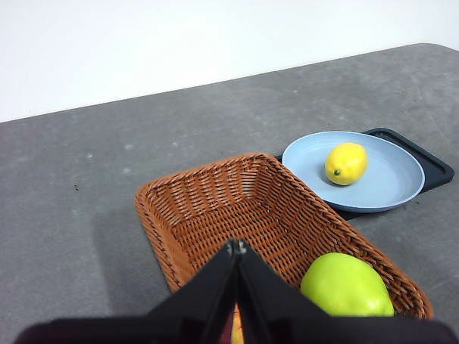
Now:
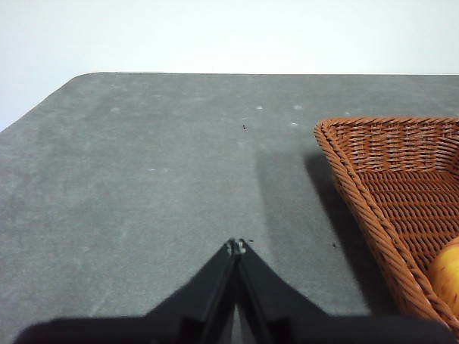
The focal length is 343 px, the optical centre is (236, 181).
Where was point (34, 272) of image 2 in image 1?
out of view
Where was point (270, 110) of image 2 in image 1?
[101, 156]
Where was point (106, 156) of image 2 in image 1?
out of view
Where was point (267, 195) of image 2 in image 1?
[108, 270]
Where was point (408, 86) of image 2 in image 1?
[225, 96]
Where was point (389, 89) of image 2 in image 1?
[210, 104]
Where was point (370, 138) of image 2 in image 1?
[188, 189]
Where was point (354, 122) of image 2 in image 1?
[171, 181]
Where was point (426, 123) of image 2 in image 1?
[228, 165]
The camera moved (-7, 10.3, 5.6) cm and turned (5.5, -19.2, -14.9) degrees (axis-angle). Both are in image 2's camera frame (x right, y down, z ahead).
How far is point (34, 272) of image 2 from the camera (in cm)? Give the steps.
In image 1: out of view, so can't triangulate
Estimated depth ≈ 26.9 cm
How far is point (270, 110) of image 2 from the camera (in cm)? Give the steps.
In image 1: (101, 156)
Lens distortion: small
With the camera's turn undone = (101, 156) rotated by (-5.5, 19.2, 14.9) degrees = (227, 172)
Disparity in y = 172 − 110 = 62 px
Pixels from centre = 172 − 181 = -9 px
Depth = (focal length × move down − pixels from centre × move ahead) / disparity = (343 × 10.3 − (-9) × 5.6) / 62 = (3532.9 − (-50.4)) / 62 = 3583.3 / 62 = 57.8 cm
